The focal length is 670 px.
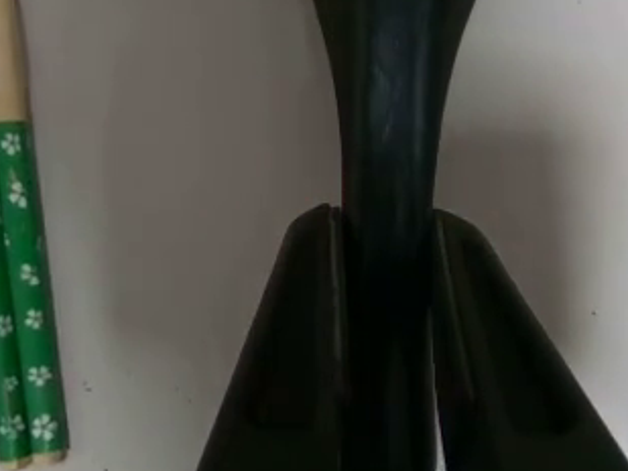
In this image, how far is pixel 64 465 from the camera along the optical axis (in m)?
0.173

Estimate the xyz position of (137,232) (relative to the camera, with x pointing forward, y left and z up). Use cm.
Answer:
(17.0, 4.5, 0.1)

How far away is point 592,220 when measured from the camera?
159 millimetres

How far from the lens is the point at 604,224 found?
159mm

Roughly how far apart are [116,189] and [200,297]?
3.5 cm

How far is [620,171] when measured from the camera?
0.155 meters

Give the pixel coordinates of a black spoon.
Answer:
[387,88]

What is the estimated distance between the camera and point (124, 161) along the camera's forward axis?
0.169 metres

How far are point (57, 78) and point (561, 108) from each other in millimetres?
124

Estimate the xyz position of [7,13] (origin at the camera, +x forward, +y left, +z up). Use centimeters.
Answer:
(16.4, 7.6, 5.5)

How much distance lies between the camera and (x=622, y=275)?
0.529ft

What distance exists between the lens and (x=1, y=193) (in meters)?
0.162

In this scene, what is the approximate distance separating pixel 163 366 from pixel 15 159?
63mm

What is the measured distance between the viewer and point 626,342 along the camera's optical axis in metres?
0.164
